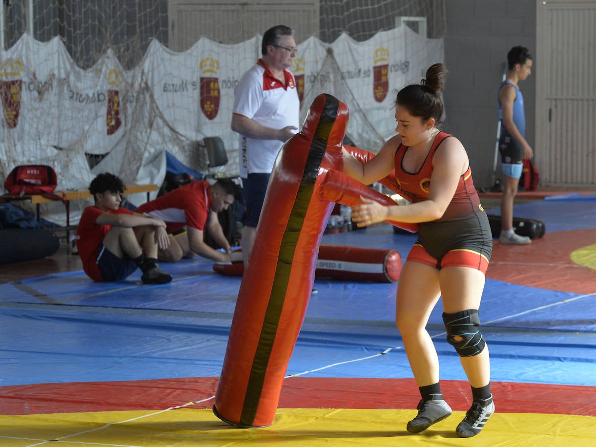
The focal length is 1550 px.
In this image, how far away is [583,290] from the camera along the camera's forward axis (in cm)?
949

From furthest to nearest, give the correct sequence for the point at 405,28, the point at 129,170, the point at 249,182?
1. the point at 405,28
2. the point at 129,170
3. the point at 249,182

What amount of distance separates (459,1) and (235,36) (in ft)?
12.9

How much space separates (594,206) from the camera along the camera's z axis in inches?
736

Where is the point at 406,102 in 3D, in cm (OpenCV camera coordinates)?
(34, -38, 489)

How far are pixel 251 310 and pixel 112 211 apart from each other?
6192mm

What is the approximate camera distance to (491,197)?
21914mm

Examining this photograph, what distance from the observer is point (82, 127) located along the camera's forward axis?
17886mm

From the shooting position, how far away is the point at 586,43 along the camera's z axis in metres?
24.1

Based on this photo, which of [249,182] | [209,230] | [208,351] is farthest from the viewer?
[209,230]

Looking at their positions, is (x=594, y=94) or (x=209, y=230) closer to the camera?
(x=209, y=230)

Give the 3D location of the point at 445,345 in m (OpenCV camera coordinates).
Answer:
(0.69, 0.57, 7.19)

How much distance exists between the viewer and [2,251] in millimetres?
12995

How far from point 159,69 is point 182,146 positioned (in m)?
1.04

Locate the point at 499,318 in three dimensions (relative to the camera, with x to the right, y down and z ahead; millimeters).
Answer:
(1070, 504, 8212)

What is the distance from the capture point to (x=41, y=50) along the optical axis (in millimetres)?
16821

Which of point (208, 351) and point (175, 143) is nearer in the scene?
point (208, 351)

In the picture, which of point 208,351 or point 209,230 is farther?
point 209,230

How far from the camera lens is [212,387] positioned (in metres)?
6.08

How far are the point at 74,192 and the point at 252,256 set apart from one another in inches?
429

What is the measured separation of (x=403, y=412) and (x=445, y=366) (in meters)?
1.37

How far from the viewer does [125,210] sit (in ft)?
36.4

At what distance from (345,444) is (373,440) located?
11 cm
